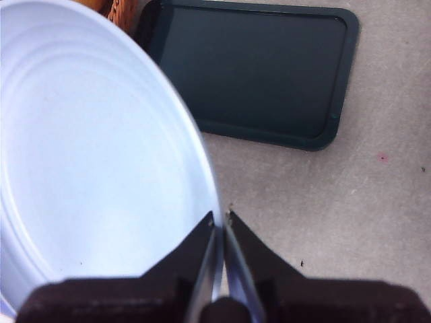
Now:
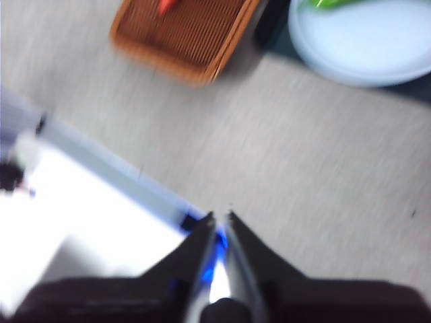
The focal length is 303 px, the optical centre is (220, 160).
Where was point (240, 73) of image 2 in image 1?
hidden
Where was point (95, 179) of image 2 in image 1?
out of view
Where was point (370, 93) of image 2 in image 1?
[241, 143]
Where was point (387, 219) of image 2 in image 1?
hidden
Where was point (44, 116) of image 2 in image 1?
out of view
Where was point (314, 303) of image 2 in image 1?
on the gripper
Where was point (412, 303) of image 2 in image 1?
on the gripper
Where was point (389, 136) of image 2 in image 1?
[267, 183]
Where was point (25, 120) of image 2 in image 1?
out of view
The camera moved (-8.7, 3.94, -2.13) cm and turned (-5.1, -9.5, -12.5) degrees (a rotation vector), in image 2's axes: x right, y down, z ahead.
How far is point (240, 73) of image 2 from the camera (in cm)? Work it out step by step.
Same point in image 1: hidden, so can't triangulate
Estimated depth ≈ 41.7 cm
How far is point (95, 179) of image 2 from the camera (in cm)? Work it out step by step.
Same point in image 1: out of view, so can't triangulate
Estimated depth ≈ 47.1 cm
